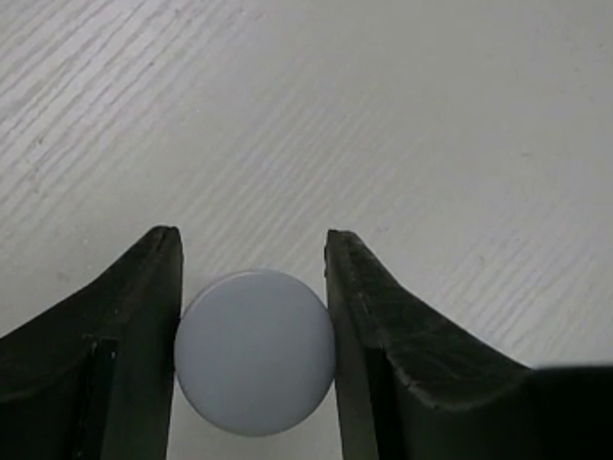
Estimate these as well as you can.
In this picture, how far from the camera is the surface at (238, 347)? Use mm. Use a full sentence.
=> The distance from the camera to the surface at (238, 347) is 123 mm.
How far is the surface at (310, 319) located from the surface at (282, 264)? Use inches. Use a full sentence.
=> The segment joining the surface at (310, 319) and the surface at (282, 264) has a length of 5 in.
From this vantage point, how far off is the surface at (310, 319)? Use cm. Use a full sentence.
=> In this image, the depth of the surface at (310, 319) is roughly 13 cm.
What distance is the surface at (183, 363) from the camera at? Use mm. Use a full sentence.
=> From the lens, the surface at (183, 363) is about 122 mm away.
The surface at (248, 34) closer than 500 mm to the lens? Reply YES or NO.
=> YES
